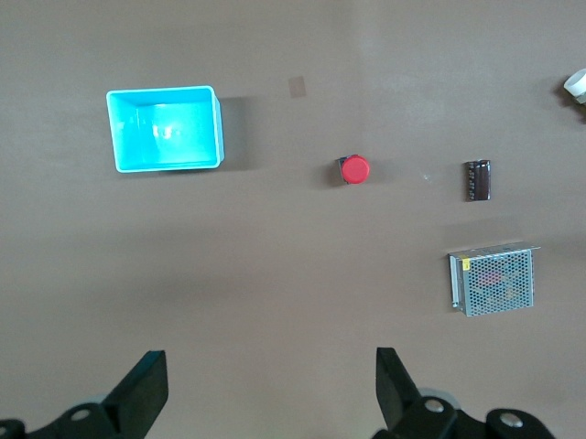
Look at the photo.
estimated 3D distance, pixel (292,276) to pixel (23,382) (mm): 513
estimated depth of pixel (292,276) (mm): 591
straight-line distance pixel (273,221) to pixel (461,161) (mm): 315
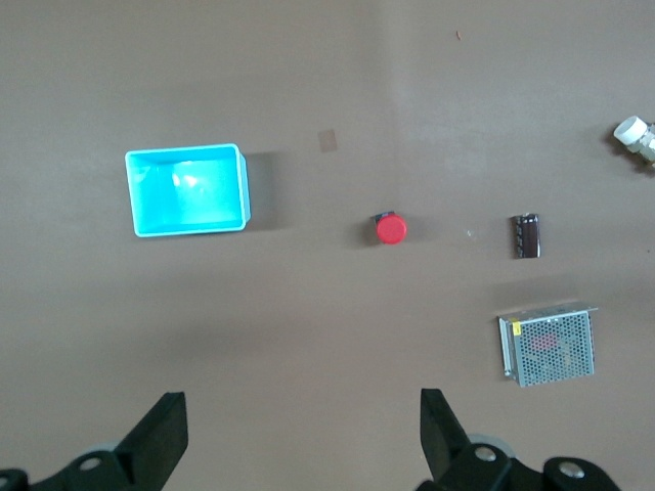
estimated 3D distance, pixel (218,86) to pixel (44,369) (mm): 504
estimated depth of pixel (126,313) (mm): 594
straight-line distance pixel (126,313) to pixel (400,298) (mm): 413
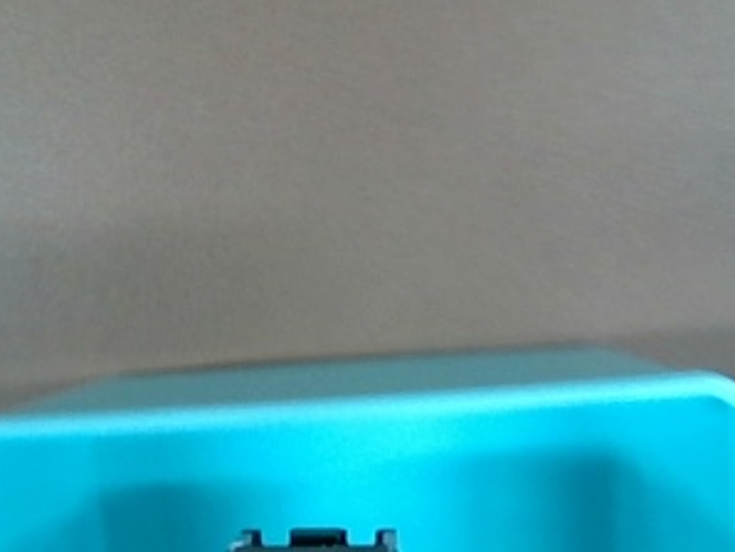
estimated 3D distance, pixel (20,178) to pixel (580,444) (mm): 146
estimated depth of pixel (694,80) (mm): 221
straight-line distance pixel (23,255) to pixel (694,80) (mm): 162
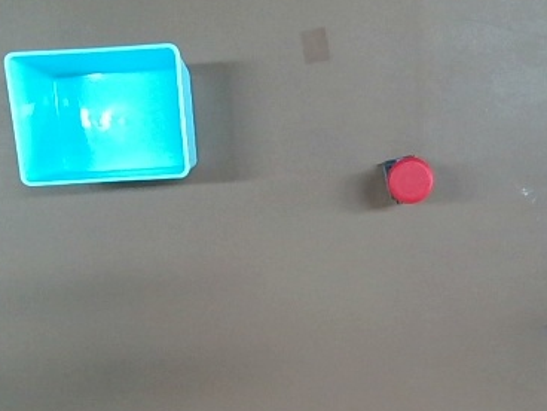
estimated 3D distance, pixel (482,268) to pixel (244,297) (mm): 240
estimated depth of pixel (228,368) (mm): 581
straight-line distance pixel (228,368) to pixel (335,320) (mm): 120
